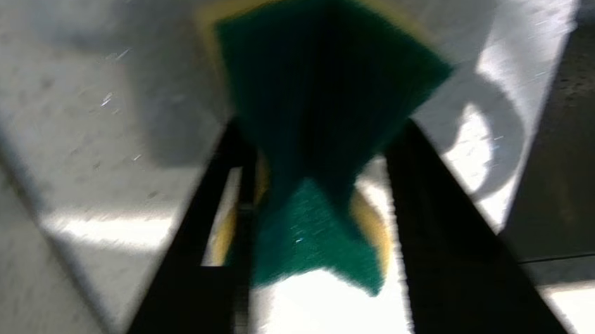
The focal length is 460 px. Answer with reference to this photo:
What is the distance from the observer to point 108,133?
13.5 centimetres

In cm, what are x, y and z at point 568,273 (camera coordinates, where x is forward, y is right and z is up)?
(19.9, 11.5, -4.5)

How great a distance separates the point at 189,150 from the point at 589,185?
202 millimetres

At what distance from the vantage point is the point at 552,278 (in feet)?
0.648

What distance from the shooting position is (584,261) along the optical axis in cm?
20.2

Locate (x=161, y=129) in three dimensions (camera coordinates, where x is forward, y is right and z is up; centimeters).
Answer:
(13.5, -4.1, 1.1)

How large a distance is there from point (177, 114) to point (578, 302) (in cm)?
18.1

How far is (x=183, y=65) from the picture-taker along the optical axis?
12.4 cm

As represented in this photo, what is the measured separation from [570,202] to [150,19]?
20.9 centimetres

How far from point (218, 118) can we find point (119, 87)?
0.096 ft

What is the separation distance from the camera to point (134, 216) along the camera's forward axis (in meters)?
0.154

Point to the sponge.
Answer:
(323,115)

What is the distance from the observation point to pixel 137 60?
122mm

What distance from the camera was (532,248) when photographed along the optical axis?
20.7 centimetres

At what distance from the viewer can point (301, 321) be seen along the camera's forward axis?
7.46 inches
